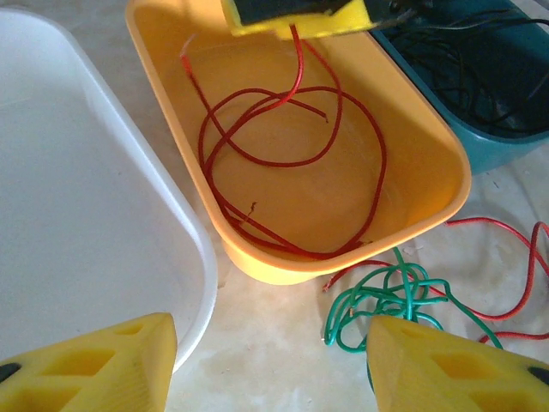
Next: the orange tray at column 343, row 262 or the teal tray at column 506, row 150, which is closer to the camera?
orange tray
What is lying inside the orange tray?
Red wires are lying inside the orange tray.
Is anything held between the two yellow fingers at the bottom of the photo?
No, nothing is gripped between the two yellow fingers at the bottom.
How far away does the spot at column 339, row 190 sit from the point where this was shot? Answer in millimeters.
255
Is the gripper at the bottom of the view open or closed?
It is open, with a wide gap between its two fingers.
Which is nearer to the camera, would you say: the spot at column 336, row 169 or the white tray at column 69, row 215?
white tray at column 69, row 215
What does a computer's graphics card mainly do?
It mainly processes and renders the images shown on the screen.
